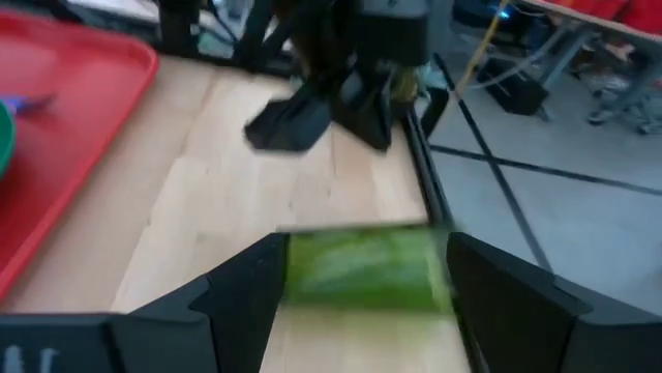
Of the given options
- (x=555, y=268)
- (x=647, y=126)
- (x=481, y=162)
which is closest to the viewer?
(x=555, y=268)

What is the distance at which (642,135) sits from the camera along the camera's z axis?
9.288 feet

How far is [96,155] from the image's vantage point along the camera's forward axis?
1.072ft

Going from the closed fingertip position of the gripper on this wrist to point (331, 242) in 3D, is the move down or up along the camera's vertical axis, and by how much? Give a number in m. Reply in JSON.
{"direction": "down", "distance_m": 0.031}

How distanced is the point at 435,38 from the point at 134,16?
0.51m

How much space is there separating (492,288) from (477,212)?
1.73 meters

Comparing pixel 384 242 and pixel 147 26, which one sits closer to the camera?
pixel 384 242

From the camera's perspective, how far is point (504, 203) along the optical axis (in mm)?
1770

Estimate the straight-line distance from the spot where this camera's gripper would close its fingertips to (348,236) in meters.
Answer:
0.20

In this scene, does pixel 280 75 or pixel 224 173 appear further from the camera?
pixel 280 75

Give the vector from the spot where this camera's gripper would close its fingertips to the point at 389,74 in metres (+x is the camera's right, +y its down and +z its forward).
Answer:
(0.033, -0.105, 0.144)

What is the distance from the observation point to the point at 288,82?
1.753 feet

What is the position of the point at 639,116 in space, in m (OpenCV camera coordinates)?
(2.756, -0.642, 2.972)

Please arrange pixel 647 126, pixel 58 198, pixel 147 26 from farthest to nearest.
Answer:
1. pixel 647 126
2. pixel 147 26
3. pixel 58 198

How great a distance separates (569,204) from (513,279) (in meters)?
2.26

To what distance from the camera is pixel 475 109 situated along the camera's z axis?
8.056 feet

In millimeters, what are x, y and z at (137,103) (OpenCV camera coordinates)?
(-237, -103, 404)

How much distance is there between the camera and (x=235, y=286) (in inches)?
2.69

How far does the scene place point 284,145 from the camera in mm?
196

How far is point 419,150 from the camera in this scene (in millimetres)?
465

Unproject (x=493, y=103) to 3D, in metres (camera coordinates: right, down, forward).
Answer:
(1.267, -0.666, 2.605)

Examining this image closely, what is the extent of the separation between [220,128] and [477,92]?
2.69m

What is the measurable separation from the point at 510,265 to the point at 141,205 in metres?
0.33

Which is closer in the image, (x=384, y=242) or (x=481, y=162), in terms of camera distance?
(x=384, y=242)

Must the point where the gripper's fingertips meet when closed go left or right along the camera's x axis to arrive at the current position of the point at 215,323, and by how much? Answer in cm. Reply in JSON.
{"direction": "left", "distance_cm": 3.1}

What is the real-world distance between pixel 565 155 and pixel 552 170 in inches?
11.06

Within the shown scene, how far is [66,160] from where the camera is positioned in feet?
1.09
